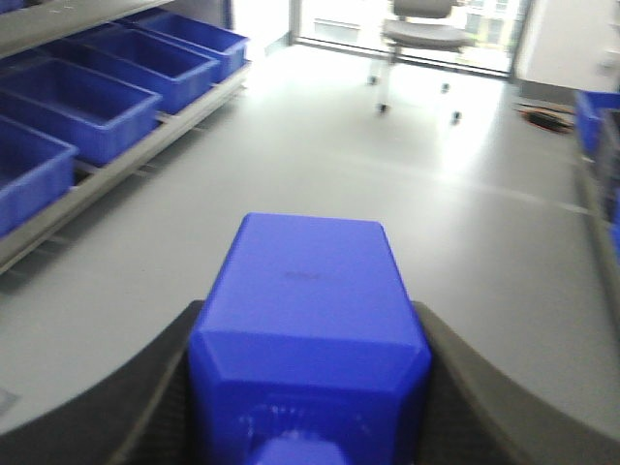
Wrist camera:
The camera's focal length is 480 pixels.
Q1. Figure out whether the spot at pixel x=338, y=90 or the blue box at x=305, y=277 is nearer the camera.
A1. blue box at x=305, y=277

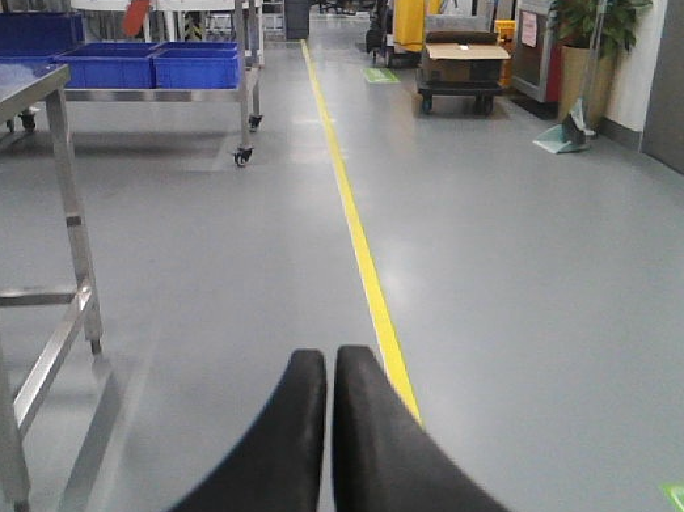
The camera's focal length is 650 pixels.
Q2. Figure out whether the potted plant at x=592, y=24 or the spot at pixel x=358, y=432 is nearer the camera.
A2. spot at pixel x=358, y=432

